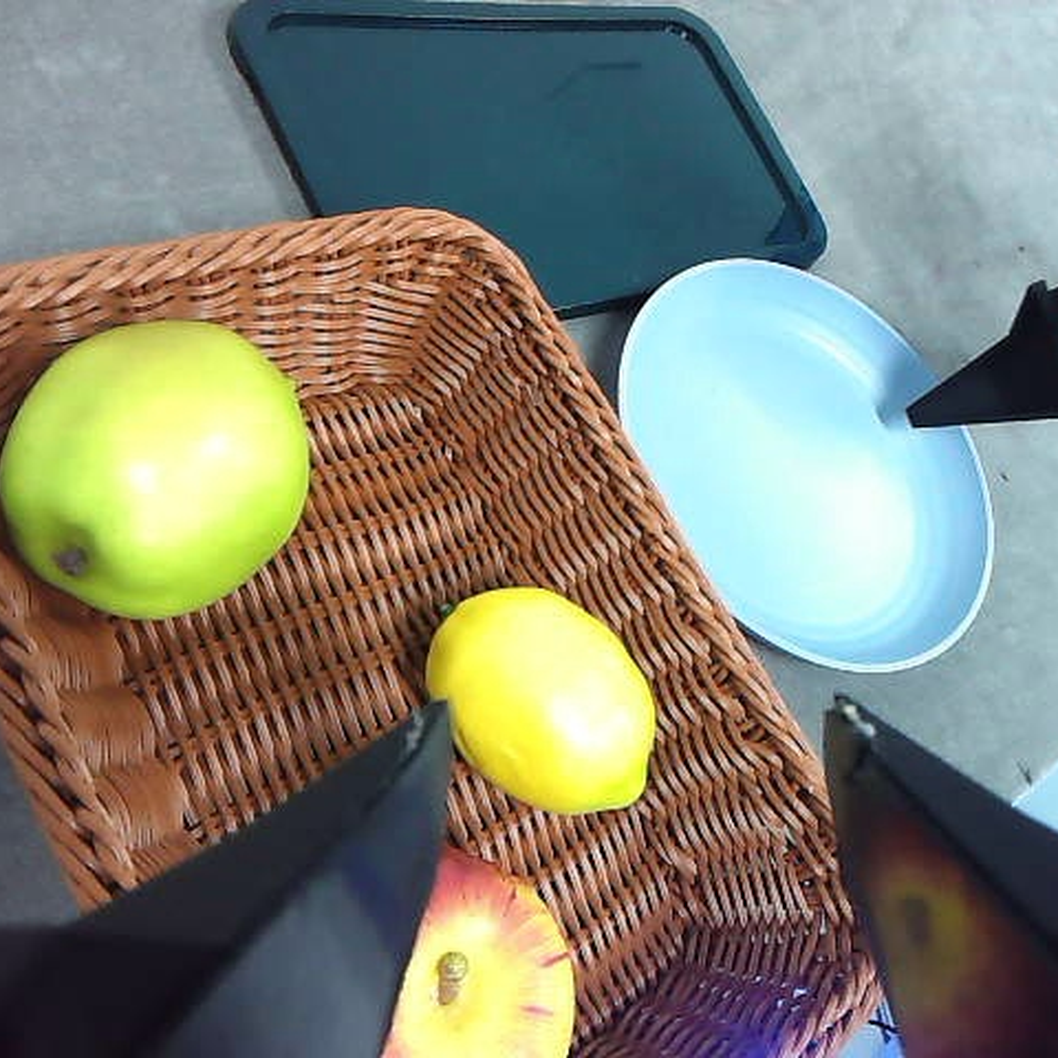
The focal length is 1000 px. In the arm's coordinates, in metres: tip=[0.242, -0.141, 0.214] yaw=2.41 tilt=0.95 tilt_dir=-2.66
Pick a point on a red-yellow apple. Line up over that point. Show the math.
Red-yellow apple: at (481, 981)
Spot straight below the gripper: (331, 935)
Gap right in the image ≈ 0.022 m
Gap up in the image ≈ -0.017 m
Image right, in the arm's axes = (cos(yaw), sin(yaw)) = (cos(2.41), sin(2.41)) = (-0.744, 0.668)
Image up, in the arm's axes = (-sin(yaw), cos(yaw)) = (-0.668, -0.744)
Move = gap right · image right + gap up · image up = 0.022 · (-0.744, 0.668) + (-0.017) · (-0.668, -0.744) = (-0.005, 0.027) m
Target = tip + move = (0.242, -0.141) + (-0.005, 0.027) = (0.237, -0.114) m
Length of the move = √((-0.005)² + 0.027²) = 0.027 m
Lined up to begin with (within 0.02 m)? 0.027 ≥ 0.02, so no
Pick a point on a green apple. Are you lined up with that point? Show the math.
Green apple: at (157, 466)
Spot straight below the gripper: (331, 935)
Gap right in the image ≈ -0.072 m
Gap up in the image ≈ 0.094 m
Image right, in the arm's axes = (cos(yaw), sin(yaw)) = (cos(2.41), sin(2.41)) = (-0.744, 0.668)
Image up, in the arm's axes = (-sin(yaw), cos(yaw)) = (-0.668, -0.744)
Move = gap right · image right + gap up · image up = -0.072 · (-0.744, 0.668) + 0.094 · (-0.668, -0.744) = (-0.009, -0.118) m
Target = tip + move = (0.242, -0.141) + (-0.009, -0.118) = (0.233, -0.259) m
Length of the move = √((-0.009)² + (-0.118)²) = 0.118 m
Lined up (within 0.02 m)? 0.118 ≥ 0.02, so no
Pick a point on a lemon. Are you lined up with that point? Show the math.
Lemon: at (543, 697)
Spot straight below the gripper: (331, 935)
Gap right in the image ≈ 0.037 m
Gap up in the image ≈ 0.056 m
Image right, in the arm's axes = (cos(yaw), sin(yaw)) = (cos(2.41), sin(2.41)) = (-0.744, 0.668)
Image up, in the arm's axes = (-sin(yaw), cos(yaw)) = (-0.668, -0.744)
Move = gap right · image right + gap up · image up = 0.037 · (-0.744, 0.668) + 0.056 · (-0.668, -0.744) = (-0.065, -0.017) m
Target = tip + move = (0.242, -0.141) + (-0.065, -0.017) = (0.177, -0.158) m
Length of the move = √((-0.065)² + (-0.017)²) = 0.067 m
Lined up (within 0.02 m)? 0.067 ≥ 0.02, so no
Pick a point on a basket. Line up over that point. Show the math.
Basket: at (468, 419)
Spot straight below the gripper: (331, 935)
Gap right in the image ≈ 0.019 m
Gap up in the image ≈ 0.174 m
Image right, in the arm's axes = (cos(yaw), sin(yaw)) = (cos(2.41), sin(2.41)) = (-0.744, 0.668)
Image up, in the arm's axes = (-sin(yaw), cos(yaw)) = (-0.668, -0.744)
Move = gap right · image right + gap up · image up = 0.019 · (-0.744, 0.668) + 0.174 · (-0.668, -0.744) = (-0.130, -0.117) m
Target = tip + move = (0.242, -0.141) + (-0.130, -0.117) = (0.112, -0.258) m
Length of the move = √((-0.130)² + (-0.117)²) = 0.175 m
Lined up to begin with (within 0.02 m)? 0.175 ≥ 0.02, so no
